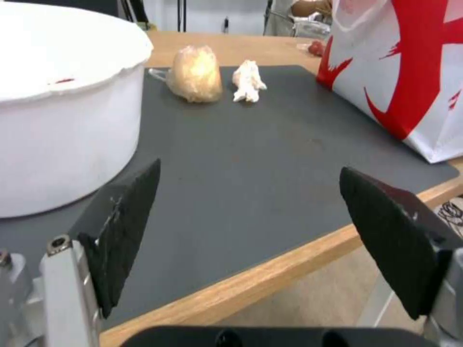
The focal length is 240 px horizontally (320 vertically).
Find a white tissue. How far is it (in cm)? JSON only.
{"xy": [246, 77], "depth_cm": 42.3}
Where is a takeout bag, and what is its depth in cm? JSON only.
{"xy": [393, 58], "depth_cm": 35.7}
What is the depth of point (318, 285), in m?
1.096
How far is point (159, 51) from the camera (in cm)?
57.0
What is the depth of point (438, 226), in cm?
7.9
